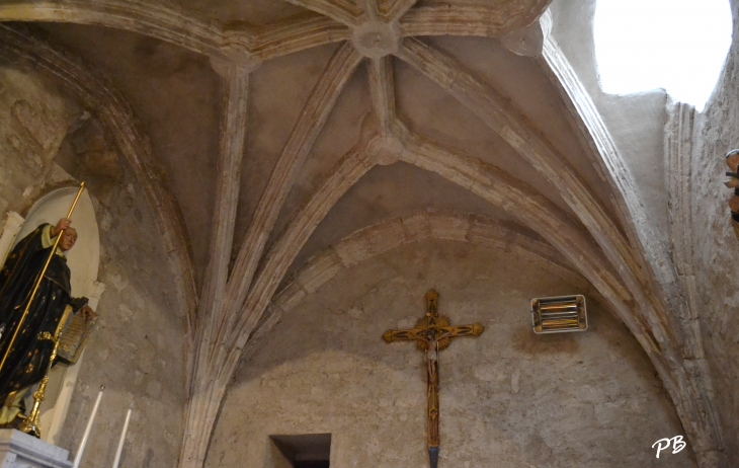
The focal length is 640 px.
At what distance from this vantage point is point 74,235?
14.7ft

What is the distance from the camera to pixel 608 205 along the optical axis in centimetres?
545

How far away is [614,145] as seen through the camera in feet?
17.8

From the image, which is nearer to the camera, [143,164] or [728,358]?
[728,358]

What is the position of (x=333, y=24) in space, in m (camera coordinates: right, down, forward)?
(-0.29, -1.68, 5.18)

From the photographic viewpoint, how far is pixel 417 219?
6.76 m

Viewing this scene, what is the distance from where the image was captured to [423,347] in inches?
241

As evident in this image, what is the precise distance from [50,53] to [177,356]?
9.38ft

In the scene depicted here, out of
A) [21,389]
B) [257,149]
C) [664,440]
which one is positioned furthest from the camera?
[257,149]

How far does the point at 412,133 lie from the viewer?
611 cm

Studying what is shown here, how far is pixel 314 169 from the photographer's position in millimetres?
6359

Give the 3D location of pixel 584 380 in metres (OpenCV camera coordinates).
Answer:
(1.86, 1.26, 5.56)

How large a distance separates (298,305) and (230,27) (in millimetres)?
2907

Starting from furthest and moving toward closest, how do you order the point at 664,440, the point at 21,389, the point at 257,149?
the point at 257,149 > the point at 664,440 > the point at 21,389

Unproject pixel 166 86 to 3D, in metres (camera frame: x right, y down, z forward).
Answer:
(-1.81, -1.31, 5.74)

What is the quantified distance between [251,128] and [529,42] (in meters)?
2.64

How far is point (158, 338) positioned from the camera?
582 centimetres

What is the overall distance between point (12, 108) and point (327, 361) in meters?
3.49

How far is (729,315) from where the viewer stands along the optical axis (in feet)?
14.7

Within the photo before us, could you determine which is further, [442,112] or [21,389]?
[442,112]

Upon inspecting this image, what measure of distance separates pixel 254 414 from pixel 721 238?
4.29 meters

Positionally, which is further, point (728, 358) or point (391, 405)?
point (391, 405)

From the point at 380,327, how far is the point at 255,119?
7.72ft
